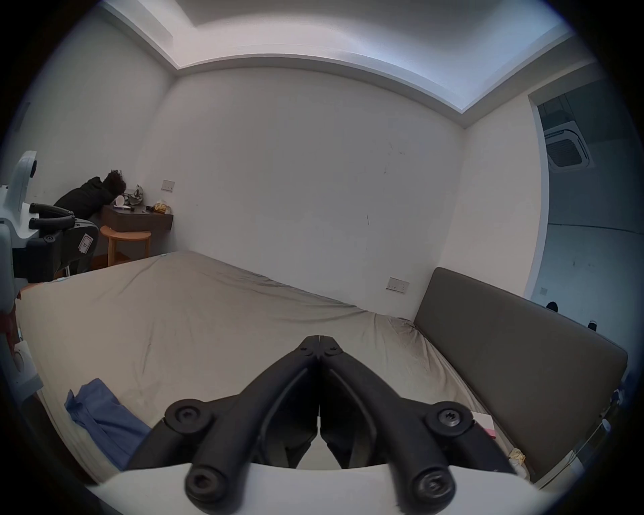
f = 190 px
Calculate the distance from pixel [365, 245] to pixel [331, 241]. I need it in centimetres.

25.0 centimetres

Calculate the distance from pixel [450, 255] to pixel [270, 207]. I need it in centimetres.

140.3 centimetres

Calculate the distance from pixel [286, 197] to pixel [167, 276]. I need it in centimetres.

94.8 centimetres

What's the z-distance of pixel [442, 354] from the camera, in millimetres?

914 millimetres

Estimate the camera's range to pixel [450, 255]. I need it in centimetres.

124.5 centimetres

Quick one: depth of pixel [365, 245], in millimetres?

1362 millimetres

